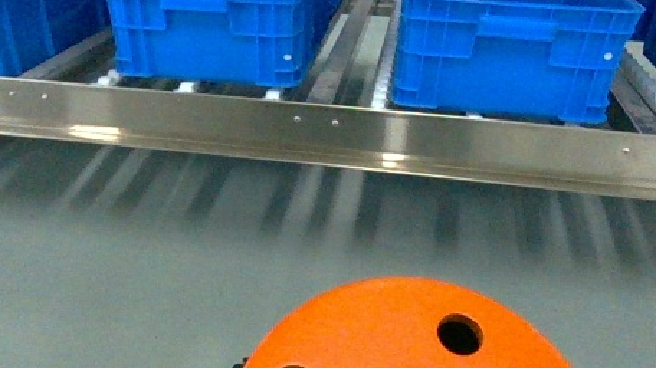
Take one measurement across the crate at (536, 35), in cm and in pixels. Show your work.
Real size ≈ 29.9 cm
Edges: (400, 23), (623, 44)
Size in pixels = √((623 − 400)² + (44 − 23)²) = 224 px
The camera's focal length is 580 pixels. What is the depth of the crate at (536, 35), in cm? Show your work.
Depth = focal length × real size / size in pixels = 580 × 29.9 / 224 = 77.4 cm
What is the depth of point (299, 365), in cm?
7.1
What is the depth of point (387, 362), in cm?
7.0
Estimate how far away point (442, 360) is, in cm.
7.0
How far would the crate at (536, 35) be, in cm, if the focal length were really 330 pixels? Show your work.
Depth = focal length × real size / size in pixels = 330 × 29.9 / 224 = 44.0 cm
